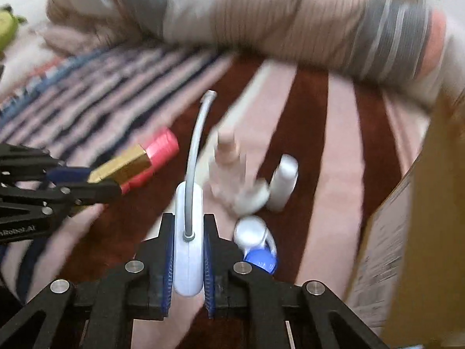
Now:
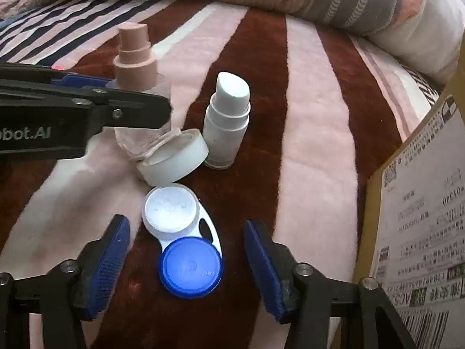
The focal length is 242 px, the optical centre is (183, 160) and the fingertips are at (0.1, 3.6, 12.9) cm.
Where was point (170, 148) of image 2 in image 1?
[248, 195]
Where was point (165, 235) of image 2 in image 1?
[246, 247]
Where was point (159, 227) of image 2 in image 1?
[244, 242]
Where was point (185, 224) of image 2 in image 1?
[257, 242]
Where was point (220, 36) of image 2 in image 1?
[277, 101]
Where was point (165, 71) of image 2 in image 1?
[241, 137]
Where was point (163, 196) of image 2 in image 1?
[246, 225]
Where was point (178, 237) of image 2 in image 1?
[253, 249]
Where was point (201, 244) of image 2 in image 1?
[266, 253]
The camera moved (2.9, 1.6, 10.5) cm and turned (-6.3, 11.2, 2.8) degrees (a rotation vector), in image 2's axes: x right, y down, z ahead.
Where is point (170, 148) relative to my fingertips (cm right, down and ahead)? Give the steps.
Match in image 1: (248, 195)
Lens distortion: too large to triangulate
Depth ~ 13.0 cm
Right of the camera = (x - centre x) * depth / focal length = (170 - 183) * 13.0 / 242 = -0.7 cm
Down from the camera = (y - centre y) * depth / focal length = (148 - 160) * 13.0 / 242 = -0.6 cm
From the fingertips = (right, down, depth) - fingertips = (-0.7, -0.6, 13.0) - (0.1, 3.6, 12.9) = (-0.8, -4.2, 0.1) cm
Between the fingers? no
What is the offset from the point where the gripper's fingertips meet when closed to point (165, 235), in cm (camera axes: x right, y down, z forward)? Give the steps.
Match in image 1: (246, 247)
Lens distortion: too large to triangulate
Depth ~ 11.7 cm
Right of the camera ~ -0.9 cm
Down from the camera ~ 3.8 cm
From the fingertips = (right, down, depth) - fingertips = (-0.9, 3.8, 11.7) - (0.1, 3.6, 12.9) = (-1.0, 0.2, -1.2) cm
Between the fingers? yes
